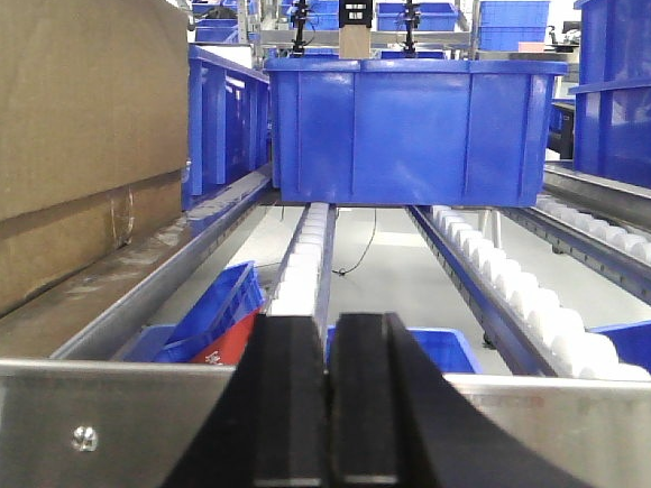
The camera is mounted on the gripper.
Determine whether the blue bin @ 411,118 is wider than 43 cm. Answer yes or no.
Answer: no
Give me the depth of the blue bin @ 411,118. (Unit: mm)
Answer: It's about 655 mm away.
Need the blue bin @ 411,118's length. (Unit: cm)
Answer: I'd put the blue bin @ 411,118 at 33 cm.
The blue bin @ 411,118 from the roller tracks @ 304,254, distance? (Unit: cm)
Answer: Roughly 30 cm.
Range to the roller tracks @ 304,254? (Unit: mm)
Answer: I'd say 422 mm.
